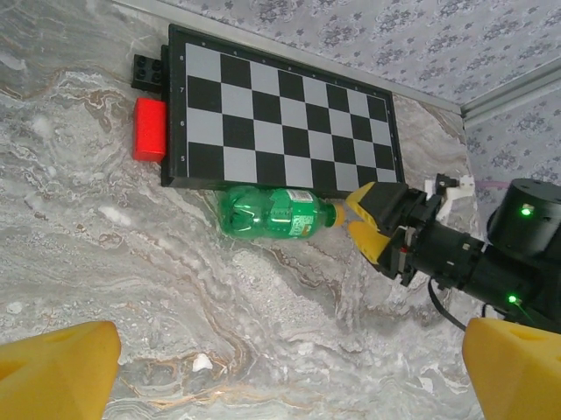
**Question:** After a horizontal flip of this frame, like a selfie preview, where would the red block seen at (149, 149) appear: right or left?
**Answer:** right

**Question:** Would someone who claims the red block seen at (149, 149) lies left of the image centre be mistaken?
**Answer:** no

**Question:** If this photo were printed on thin paper and viewed through the back against a light, would the black block seen at (146, 69) appear to the right or left of the green bottle seen at (281, 213)?
**Answer:** right

**Question:** Printed on a clear overhead transparency and flipped over, which side of the black block seen at (146, 69) would the green bottle seen at (281, 213) show up on, right or left?
**Answer:** left

